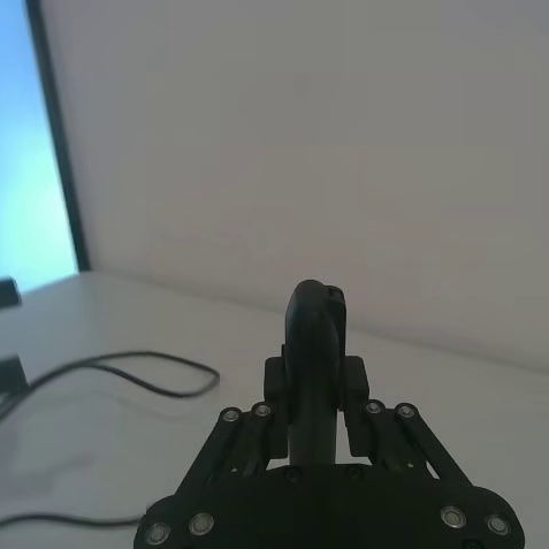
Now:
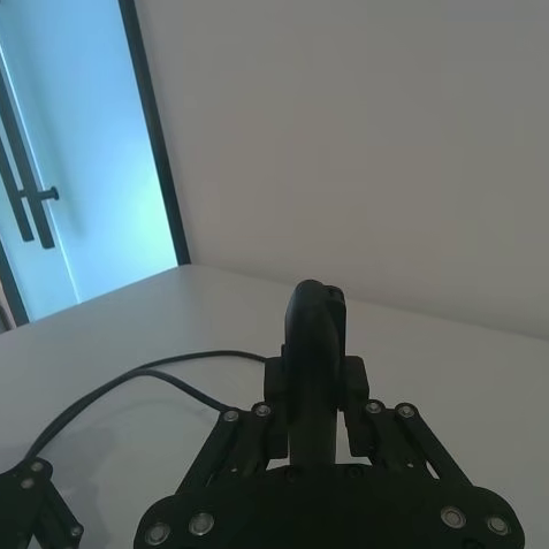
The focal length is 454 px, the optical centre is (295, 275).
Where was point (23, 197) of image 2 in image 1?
out of view
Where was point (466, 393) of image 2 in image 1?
hidden
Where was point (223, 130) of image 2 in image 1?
[130, 148]
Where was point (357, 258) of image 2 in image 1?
[249, 267]
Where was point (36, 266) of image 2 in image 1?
out of view
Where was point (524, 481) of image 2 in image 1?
hidden
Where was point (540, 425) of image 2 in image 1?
hidden
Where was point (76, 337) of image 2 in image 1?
out of view
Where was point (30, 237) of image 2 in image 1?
out of view
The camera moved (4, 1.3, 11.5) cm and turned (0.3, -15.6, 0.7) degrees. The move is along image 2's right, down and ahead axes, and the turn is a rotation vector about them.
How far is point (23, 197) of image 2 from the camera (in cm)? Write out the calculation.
Same point in image 1: out of view, so can't triangulate
Estimated depth: about 120.3 cm
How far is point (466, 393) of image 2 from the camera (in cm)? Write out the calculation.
Same point in image 1: hidden, so can't triangulate
Estimated depth: about 36.7 cm
